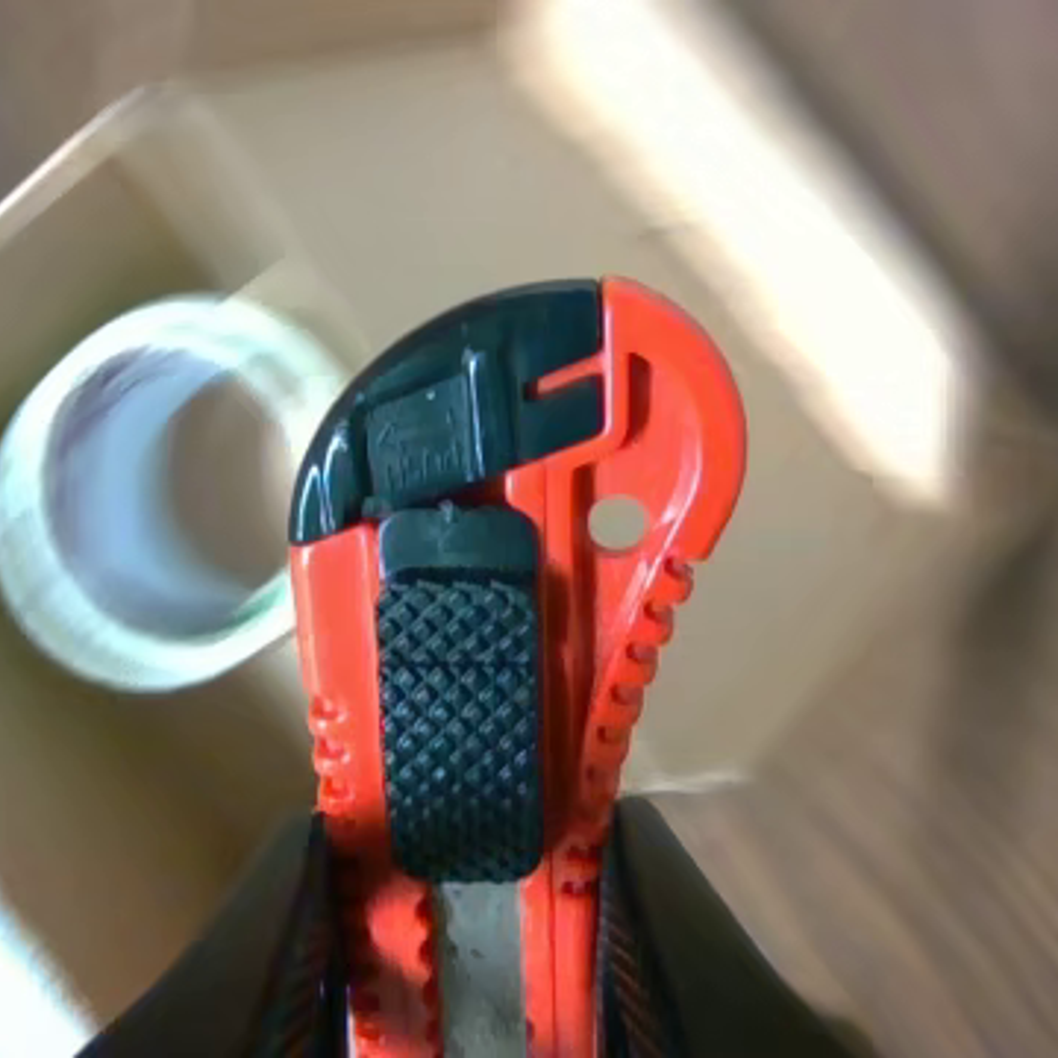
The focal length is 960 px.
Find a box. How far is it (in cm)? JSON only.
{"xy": [401, 174], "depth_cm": 30.8}
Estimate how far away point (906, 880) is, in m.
0.281
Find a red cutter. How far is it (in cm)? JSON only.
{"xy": [545, 407], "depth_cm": 7.5}
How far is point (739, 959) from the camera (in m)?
0.062
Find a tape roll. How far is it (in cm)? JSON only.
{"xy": [139, 592], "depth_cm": 26.8}
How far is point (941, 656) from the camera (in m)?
0.282
